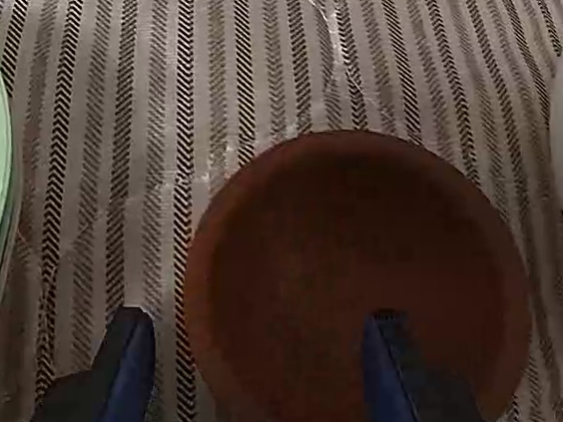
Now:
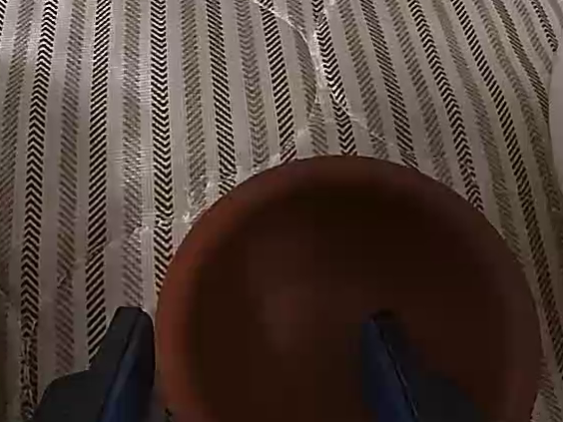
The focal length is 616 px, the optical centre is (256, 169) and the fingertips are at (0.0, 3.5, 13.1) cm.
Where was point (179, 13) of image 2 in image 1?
out of view
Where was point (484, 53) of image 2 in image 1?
[491, 46]
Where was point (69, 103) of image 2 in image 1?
[96, 59]
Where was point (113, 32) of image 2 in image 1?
out of view
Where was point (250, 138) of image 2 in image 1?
[269, 107]
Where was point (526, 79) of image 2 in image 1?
[529, 74]
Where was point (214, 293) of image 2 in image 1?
[231, 252]
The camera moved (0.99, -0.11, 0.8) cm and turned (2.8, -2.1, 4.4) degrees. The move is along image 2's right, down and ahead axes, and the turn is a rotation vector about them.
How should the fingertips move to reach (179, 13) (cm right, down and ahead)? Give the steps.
Same point in image 1: out of view, so can't triangulate
Estimated depth ≈ 17.3 cm
Right of the camera = (x - centre x) × depth / focal length = (179 - 256) × 17.3 / 616 = -2.2 cm
Down from the camera = (y - centre y) × depth / focal length = (13 - 169) × 17.3 / 616 = -4.4 cm
Offset = (right, down, depth) - fingertips = (-2.2, -4.4, 17.3) - (0.0, 3.5, 13.1) = (-2.2, -7.9, 4.2) cm
Between the fingers? no
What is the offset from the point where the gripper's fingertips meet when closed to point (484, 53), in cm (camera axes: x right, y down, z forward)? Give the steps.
Same point in image 1: (491, 46)
Lens distortion: significant, but it mostly cancels in the depth
With the camera's turn undone = (491, 46) rotated by (-2.8, 2.1, -4.4) degrees = (506, 57)
Disparity in x = 506 - 484 = 22 px
Pixels from centre = 506 - 256 = 250 px
Depth = (focal length × move right - pixels from centre × move ahead) / disparity = (616 × 0.99 - 250 × 0.8) / 22 = (609.84 - 200) / 22 = 409.84 / 22 = 18.6 cm
Right of the camera ≈ 7.4 cm
Down from the camera ≈ -3.8 cm
Offset = (right, down, depth) - fingertips = (7.4, -3.8, 18.6) - (0.0, 3.5, 13.1) = (7.4, -7.3, 5.5) cm
Between the fingers? no
